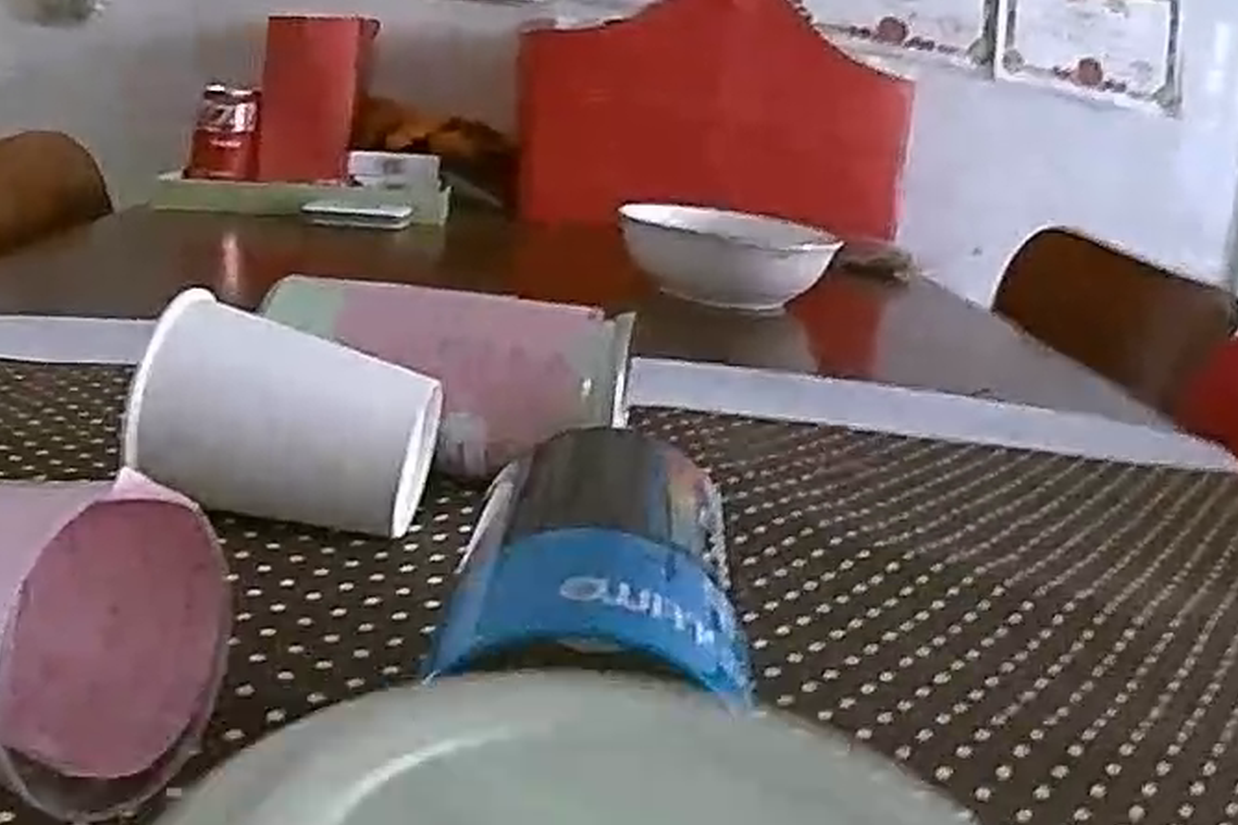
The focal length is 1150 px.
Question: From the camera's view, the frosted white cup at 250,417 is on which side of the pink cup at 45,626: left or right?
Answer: right

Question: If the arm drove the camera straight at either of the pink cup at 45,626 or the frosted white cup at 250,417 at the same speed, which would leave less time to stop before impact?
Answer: the pink cup

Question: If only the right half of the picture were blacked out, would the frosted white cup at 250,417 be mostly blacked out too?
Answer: no

